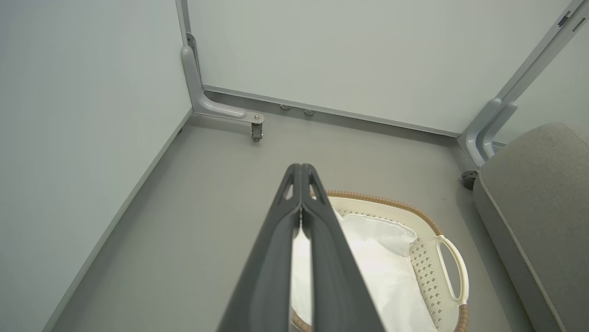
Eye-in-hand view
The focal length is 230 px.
In this picture, how far from the camera is the point at column 226, row 74? Report lengths in cm. Leave out the unit. 70.9
What is the depth value of the point at column 313, row 102? Report lengths in cm. Leave out the unit. 75.7
Is the point at column 398, row 170 nearer the camera than the point at column 517, row 152 is? no
